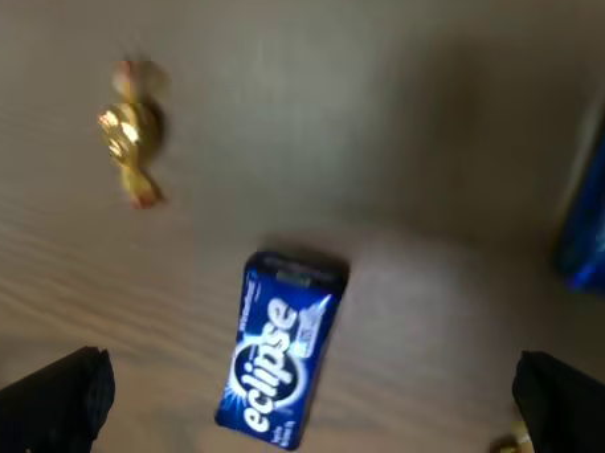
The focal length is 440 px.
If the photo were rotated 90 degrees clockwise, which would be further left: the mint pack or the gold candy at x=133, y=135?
the mint pack
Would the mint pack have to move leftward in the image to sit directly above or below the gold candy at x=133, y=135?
yes
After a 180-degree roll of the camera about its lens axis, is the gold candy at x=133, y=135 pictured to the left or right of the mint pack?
right
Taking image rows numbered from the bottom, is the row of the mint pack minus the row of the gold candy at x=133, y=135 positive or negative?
negative
